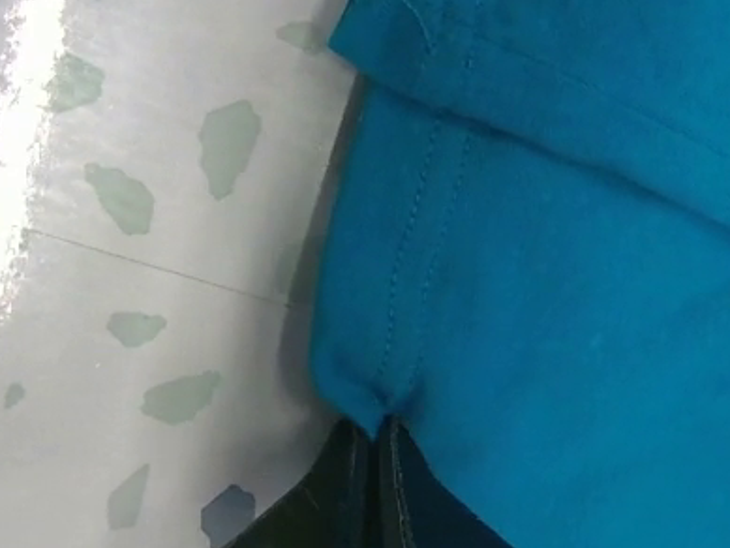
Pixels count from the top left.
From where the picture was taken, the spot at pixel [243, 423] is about 14.5 cm away.
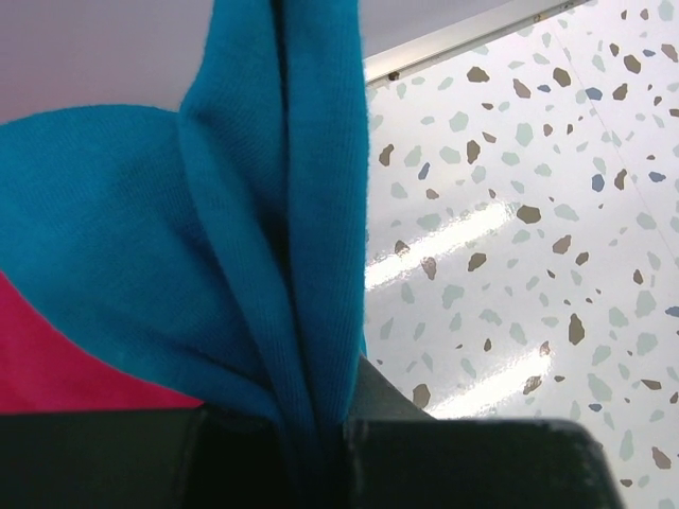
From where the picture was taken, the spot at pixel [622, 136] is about 36.2 cm away.
